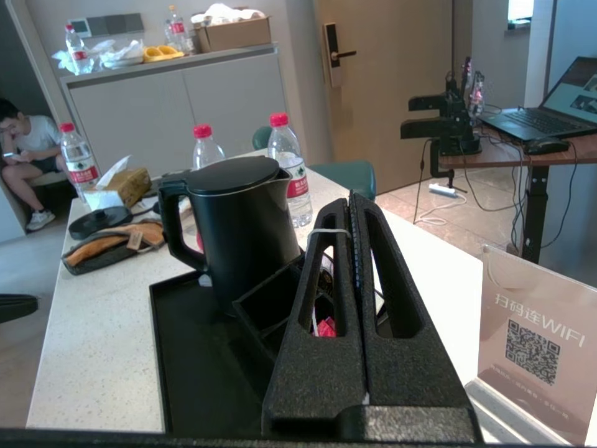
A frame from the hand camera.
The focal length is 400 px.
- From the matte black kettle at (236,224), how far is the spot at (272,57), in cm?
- 182.1 centimetres
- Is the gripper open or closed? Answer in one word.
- Closed
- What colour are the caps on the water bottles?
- The bottle caps are red.
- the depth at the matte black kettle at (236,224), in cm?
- 49.9 centimetres
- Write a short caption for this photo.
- A robot gripper reaches over a table with a kettle, a tray and water bottles in a furnished room.
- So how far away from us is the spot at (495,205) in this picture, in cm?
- 236.2 centimetres
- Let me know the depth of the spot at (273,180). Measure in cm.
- 50.0 centimetres
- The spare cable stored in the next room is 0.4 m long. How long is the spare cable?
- The spare cable is 0.4 m long.
